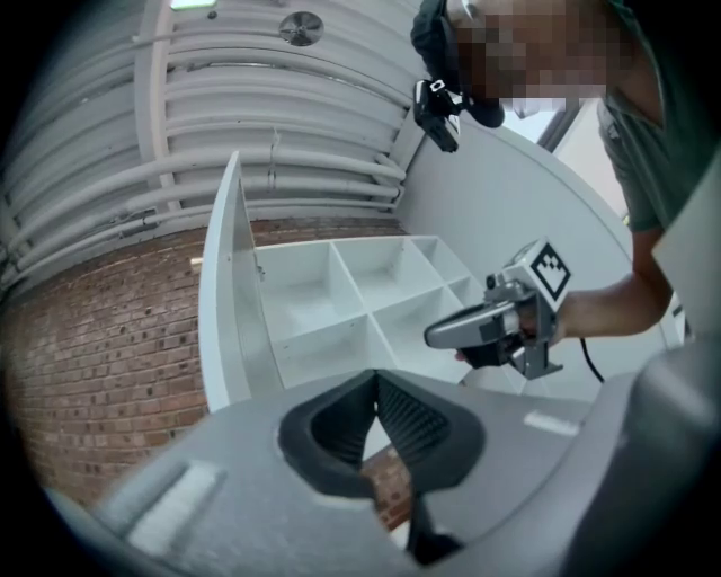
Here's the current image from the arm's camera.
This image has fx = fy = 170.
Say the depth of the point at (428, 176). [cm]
Maybe 125.1cm.
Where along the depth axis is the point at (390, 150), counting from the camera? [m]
The point at (390, 150) sits about 1.354m away.
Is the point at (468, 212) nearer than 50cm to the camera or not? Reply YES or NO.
NO
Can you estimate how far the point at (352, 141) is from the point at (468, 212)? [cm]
It's about 109.3cm.
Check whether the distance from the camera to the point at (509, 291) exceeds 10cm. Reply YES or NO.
YES
